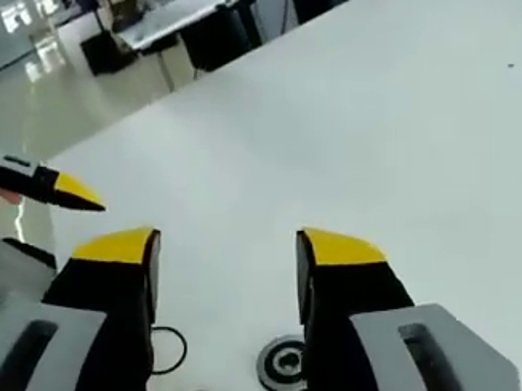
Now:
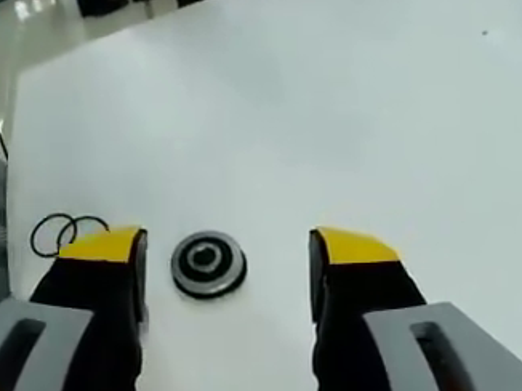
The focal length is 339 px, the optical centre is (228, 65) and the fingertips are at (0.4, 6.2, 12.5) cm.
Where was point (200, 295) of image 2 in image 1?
out of view
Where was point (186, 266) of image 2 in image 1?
[272, 370]
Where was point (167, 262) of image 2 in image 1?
[252, 365]
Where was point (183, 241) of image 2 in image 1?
[264, 347]
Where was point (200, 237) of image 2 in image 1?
[281, 343]
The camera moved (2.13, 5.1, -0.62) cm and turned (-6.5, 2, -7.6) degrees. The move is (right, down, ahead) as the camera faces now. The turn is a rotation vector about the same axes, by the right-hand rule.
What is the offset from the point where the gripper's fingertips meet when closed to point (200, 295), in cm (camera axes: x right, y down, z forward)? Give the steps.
In image 1: out of view, so can't triangulate
Estimated depth ≈ 15.4 cm
Right of the camera ≈ -1.5 cm
Down from the camera ≈ 12.6 cm
Offset = (right, down, depth) - fingertips = (-1.5, 12.6, 15.4) - (0.4, 6.2, 12.5) = (-1.9, 6.4, 2.9) cm
If I closed now, would that point be between the fingertips? no
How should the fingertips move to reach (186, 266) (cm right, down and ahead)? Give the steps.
In image 1: (272, 370)
Lens distortion: too large to triangulate
Estimated depth ≈ 16.5 cm
Right of the camera ≈ -2.3 cm
Down from the camera ≈ 11.3 cm
Offset = (right, down, depth) - fingertips = (-2.3, 11.3, 16.5) - (0.4, 6.2, 12.5) = (-2.7, 5.1, 4.0) cm
If I closed now, would that point be between the fingertips? no
